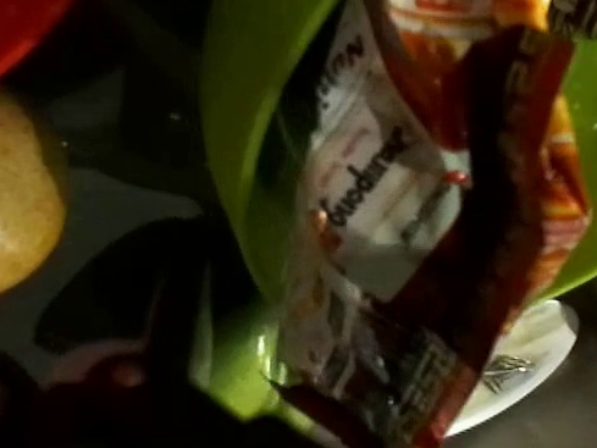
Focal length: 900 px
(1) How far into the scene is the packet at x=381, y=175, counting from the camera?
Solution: 17.0 centimetres
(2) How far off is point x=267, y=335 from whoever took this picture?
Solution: 31.8 centimetres
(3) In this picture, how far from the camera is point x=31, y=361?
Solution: 37.1 centimetres
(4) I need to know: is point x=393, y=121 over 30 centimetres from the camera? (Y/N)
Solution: N
